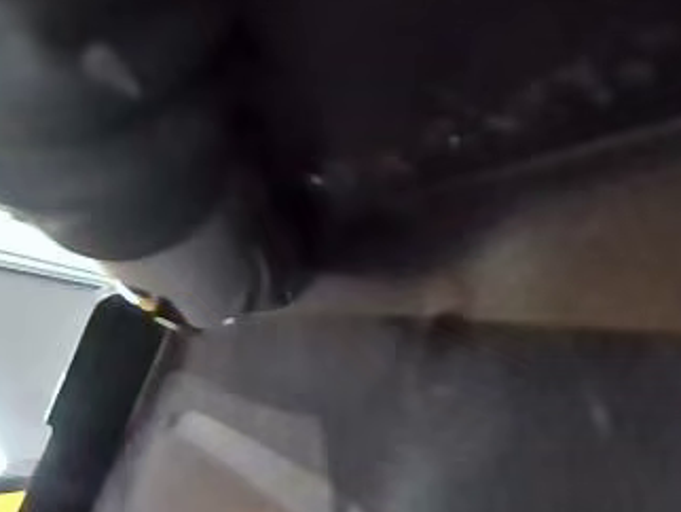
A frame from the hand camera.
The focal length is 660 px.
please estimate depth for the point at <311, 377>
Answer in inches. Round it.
The depth is 4 in.
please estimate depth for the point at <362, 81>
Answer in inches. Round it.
The depth is 3 in.
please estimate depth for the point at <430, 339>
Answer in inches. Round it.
The depth is 3 in.
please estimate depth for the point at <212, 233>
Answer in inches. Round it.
The depth is 3 in.
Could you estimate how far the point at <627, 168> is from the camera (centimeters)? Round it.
6 cm from the camera.
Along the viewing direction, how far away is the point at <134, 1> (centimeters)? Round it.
Approximately 6 cm.
